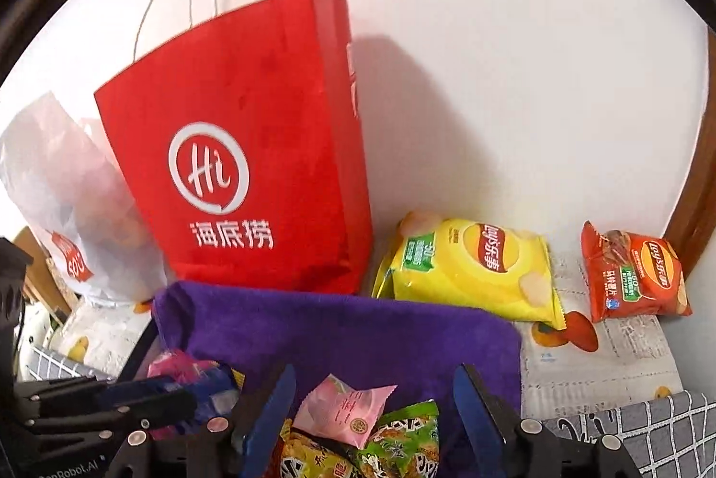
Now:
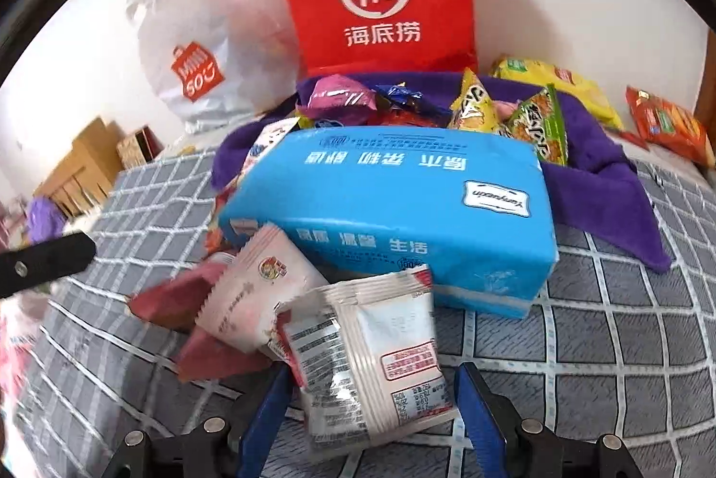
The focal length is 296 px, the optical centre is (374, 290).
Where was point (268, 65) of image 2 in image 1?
[130, 256]
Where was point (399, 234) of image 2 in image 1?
out of view
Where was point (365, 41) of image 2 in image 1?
[214, 243]
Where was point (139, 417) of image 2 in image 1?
out of view
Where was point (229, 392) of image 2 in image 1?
out of view
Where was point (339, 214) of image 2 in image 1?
out of view
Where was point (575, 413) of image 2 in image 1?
out of view
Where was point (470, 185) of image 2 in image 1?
out of view
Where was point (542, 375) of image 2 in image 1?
out of view
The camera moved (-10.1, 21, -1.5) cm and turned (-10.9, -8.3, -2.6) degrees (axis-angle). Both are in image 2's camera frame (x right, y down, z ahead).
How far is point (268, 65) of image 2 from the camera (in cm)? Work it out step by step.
In image 1: (130, 256)
Lens distortion: too large to triangulate
Estimated depth ≈ 30.4 cm
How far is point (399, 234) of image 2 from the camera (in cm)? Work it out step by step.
In image 1: out of view, so can't triangulate
Estimated depth ≈ 10.7 cm
